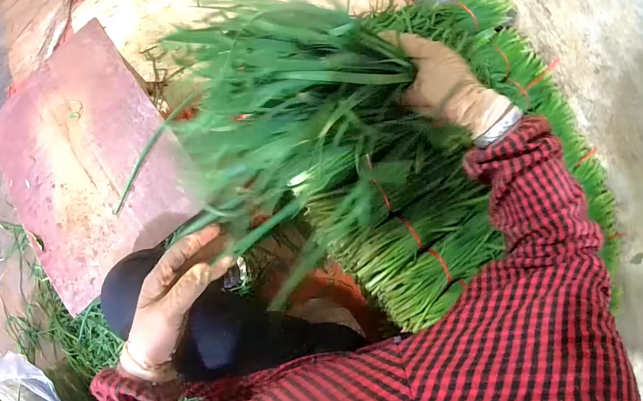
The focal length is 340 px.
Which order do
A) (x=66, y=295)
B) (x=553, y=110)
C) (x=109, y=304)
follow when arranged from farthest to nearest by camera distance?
(x=553, y=110)
(x=66, y=295)
(x=109, y=304)

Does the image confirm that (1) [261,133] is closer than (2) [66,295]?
Yes

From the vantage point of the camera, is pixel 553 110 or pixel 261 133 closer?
pixel 261 133

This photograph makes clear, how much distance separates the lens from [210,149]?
0.31 meters

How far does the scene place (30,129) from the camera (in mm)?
437

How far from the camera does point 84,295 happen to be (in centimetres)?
43.2

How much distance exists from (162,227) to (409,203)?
0.41 meters

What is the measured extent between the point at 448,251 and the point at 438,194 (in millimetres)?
102

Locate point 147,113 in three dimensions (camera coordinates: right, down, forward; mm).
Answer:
(-266, -141, 463)

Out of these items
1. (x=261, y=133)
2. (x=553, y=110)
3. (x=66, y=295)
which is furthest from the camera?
(x=553, y=110)

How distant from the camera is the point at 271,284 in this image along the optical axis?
2.584ft

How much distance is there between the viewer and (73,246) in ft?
1.42

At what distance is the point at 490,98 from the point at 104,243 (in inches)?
21.44

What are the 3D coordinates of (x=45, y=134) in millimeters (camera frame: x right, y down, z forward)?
(-482, -132, 441)

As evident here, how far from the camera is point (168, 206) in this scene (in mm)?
461

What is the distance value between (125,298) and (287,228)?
1.567 feet

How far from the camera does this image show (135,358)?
256mm

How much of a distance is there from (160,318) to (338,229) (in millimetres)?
358

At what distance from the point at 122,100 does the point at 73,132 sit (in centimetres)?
10.5

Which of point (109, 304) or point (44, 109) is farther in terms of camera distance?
point (44, 109)

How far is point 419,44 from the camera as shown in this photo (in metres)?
0.31

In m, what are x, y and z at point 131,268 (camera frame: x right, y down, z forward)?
(-0.230, 0.080, 0.356)

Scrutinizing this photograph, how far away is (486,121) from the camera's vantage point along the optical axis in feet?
0.94
